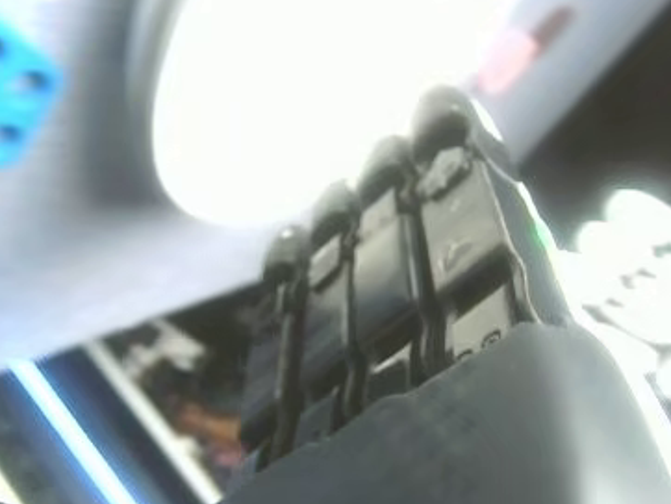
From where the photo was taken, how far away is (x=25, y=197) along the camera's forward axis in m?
0.206

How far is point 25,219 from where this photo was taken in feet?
0.700

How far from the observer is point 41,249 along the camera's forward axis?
233 millimetres

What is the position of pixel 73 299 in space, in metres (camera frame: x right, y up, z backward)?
(-0.124, -0.022, -0.280)

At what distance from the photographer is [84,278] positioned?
274 mm

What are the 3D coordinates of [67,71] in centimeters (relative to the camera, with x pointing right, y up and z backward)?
(-7.8, 5.3, -18.1)

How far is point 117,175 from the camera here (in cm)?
23.5

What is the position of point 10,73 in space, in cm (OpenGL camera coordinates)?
(-8.3, 4.6, -15.7)

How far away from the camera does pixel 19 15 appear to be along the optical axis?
157mm

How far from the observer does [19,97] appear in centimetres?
16.7

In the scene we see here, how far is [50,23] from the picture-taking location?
165mm

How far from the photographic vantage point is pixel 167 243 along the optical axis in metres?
0.306
